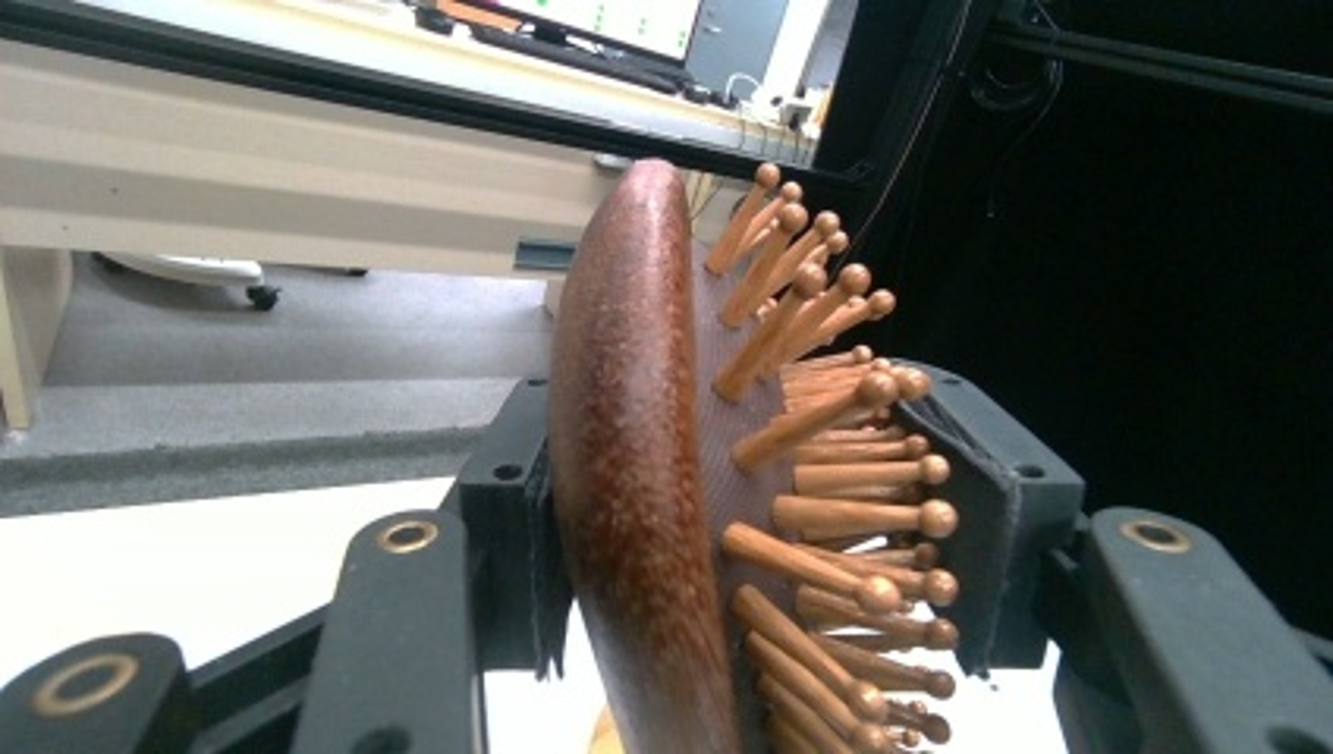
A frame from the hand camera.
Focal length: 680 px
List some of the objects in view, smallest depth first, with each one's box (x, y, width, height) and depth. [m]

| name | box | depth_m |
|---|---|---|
| white desk | [0, 478, 1066, 276] | 0.283 |
| white desk | [0, 0, 777, 427] | 0.989 |

